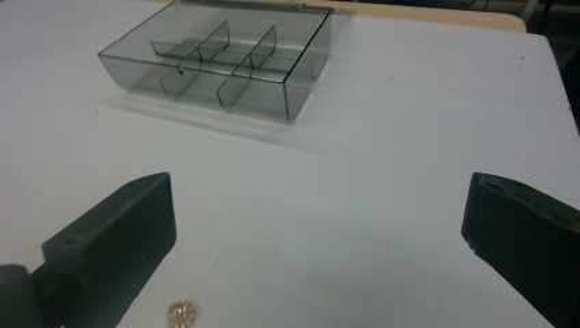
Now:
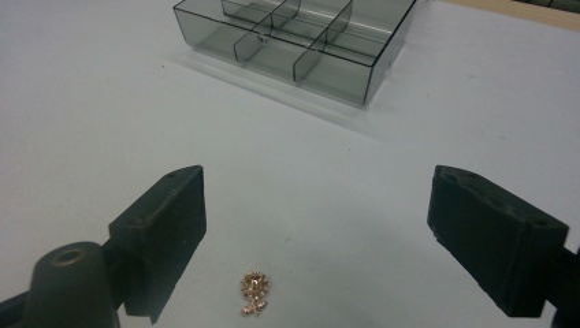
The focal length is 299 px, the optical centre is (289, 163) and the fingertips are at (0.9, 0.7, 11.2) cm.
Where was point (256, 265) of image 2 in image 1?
[182, 293]
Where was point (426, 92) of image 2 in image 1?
[349, 99]
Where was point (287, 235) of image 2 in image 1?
[216, 257]
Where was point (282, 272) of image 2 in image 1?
[210, 296]
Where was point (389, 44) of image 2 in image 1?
[300, 59]
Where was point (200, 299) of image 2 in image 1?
out of view
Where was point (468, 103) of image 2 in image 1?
[390, 104]
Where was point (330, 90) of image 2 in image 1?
[258, 111]
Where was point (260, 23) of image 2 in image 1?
[187, 58]
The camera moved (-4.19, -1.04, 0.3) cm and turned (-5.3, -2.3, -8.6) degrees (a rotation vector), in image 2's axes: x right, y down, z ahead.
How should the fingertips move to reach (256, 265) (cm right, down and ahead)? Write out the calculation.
In image 1: (182, 293)
Lens distortion: small
Without the rotation = (182, 293) rotated by (5.3, 2.3, 8.6) degrees = (183, 244)
Shift in x = 183 - 256 = -73 px
Pixels from centre = 183 - 289 = -106 px
Depth = (focal length * move right - pixels from centre * move ahead) / shift = (299 * (-4.19) - (-106) * 0.3) / (-73) = (-1252.81 - (-31.8)) / (-73) = -1221.01 / (-73) = 16.7 cm
Right of the camera = (x - centre x) * depth / focal length = (256 - 289) * 16.7 / 299 = -1.8 cm
Down from the camera = (y - centre y) * depth / focal length = (265 - 163) * 16.7 / 299 = 5.7 cm
Offset = (right, down, depth) - fingertips = (-1.8, 5.7, 16.7) - (0.9, 0.7, 11.2) = (-2.7, 5.0, 5.5) cm
Is that point where the fingertips would close? no
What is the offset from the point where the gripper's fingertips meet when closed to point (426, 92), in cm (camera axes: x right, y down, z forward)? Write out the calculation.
In image 1: (349, 99)
Lens distortion: small
Without the rotation = (349, 99) rotated by (5.3, 2.3, 8.6) degrees = (374, 80)
Shift in x = 374 - 426 = -52 px
Pixels from centre = 374 - 289 = 85 px
Depth = (focal length * move right - pixels from centre * move ahead) / shift = (299 * (-4.19) - 85 * 0.3) / (-52) = (-1252.81 - 25.5) / (-52) = -1278.31 / (-52) = 24.6 cm
Right of the camera = (x - centre x) * depth / focal length = (426 - 289) * 24.6 / 299 = 11.3 cm
Down from the camera = (y - centre y) * depth / focal length = (92 - 163) * 24.6 / 299 = -5.8 cm
Offset = (right, down, depth) - fingertips = (11.3, -5.8, 24.6) - (0.9, 0.7, 11.2) = (10.4, -6.5, 13.4) cm
Is that point where the fingertips would close? no
